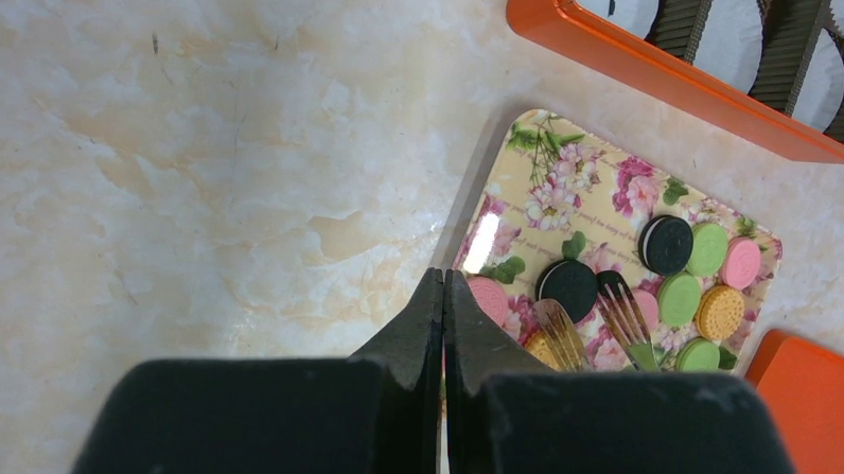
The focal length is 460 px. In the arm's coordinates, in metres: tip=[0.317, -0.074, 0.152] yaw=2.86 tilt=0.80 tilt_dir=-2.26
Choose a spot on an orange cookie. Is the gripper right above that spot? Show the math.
Orange cookie: at (722, 306)
Spot straight below the gripper: (360, 219)
Offset right in the image ≈ 0.302 m
Offset up in the image ≈ -0.089 m
Image right, in the arm's axes = (cos(yaw), sin(yaw)) = (cos(2.86), sin(2.86)) = (-0.961, 0.278)
Image up, in the arm's axes = (-sin(yaw), cos(yaw)) = (-0.278, -0.961)
Move = offset right × image right + offset up × image up = 0.302 × (-0.961, 0.278) + (-0.089) × (-0.278, -0.961) = (-0.265, 0.169) m
Goal = tip + move = (0.317, -0.074) + (-0.265, 0.169) = (0.052, 0.095) m
Distance to move = √((-0.265)² + 0.169²) = 0.314 m
Lined up (within 0.02 m)? 0.314 ≥ 0.02, so no
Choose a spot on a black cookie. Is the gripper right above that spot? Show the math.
Black cookie: at (566, 282)
Spot straight below the gripper: (360, 219)
Offset right in the image ≈ 0.142 m
Offset up in the image ≈ -0.051 m
Image right, in the arm's axes = (cos(yaw), sin(yaw)) = (cos(2.86), sin(2.86)) = (-0.961, 0.278)
Image up, in the arm's axes = (-sin(yaw), cos(yaw)) = (-0.278, -0.961)
Move = offset right × image right + offset up × image up = 0.142 × (-0.961, 0.278) + (-0.051) × (-0.278, -0.961) = (-0.122, 0.088) m
Goal = tip + move = (0.317, -0.074) + (-0.122, 0.088) = (0.195, 0.014) m
Distance to move = √((-0.122)² + 0.088²) = 0.150 m
Lined up (within 0.02 m)? 0.150 ≥ 0.02, so no
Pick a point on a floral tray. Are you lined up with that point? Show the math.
Floral tray: at (573, 197)
Spot straight below the gripper: (360, 219)
Offset right in the image ≈ 0.150 m
Offset up in the image ≈ 0.008 m
Image right, in the arm's axes = (cos(yaw), sin(yaw)) = (cos(2.86), sin(2.86)) = (-0.961, 0.278)
Image up, in the arm's axes = (-sin(yaw), cos(yaw)) = (-0.278, -0.961)
Move = offset right × image right + offset up × image up = 0.150 × (-0.961, 0.278) + 0.008 × (-0.278, -0.961) = (-0.146, 0.034) m
Goal = tip + move = (0.317, -0.074) + (-0.146, 0.034) = (0.171, -0.040) m
Distance to move = √((-0.146)² + 0.034²) = 0.150 m
Lined up (within 0.02 m)? 0.150 ≥ 0.02, so no
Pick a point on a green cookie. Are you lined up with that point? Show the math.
Green cookie: at (682, 291)
Spot straight below the gripper: (360, 219)
Offset right in the image ≈ 0.256 m
Offset up in the image ≈ -0.071 m
Image right, in the arm's axes = (cos(yaw), sin(yaw)) = (cos(2.86), sin(2.86)) = (-0.961, 0.278)
Image up, in the arm's axes = (-sin(yaw), cos(yaw)) = (-0.278, -0.961)
Move = offset right × image right + offset up × image up = 0.256 × (-0.961, 0.278) + (-0.071) × (-0.278, -0.961) = (-0.226, 0.139) m
Goal = tip + move = (0.317, -0.074) + (-0.226, 0.139) = (0.091, 0.065) m
Distance to move = √((-0.226)² + 0.139²) = 0.265 m
Lined up (within 0.02 m)? 0.265 ≥ 0.02, so no
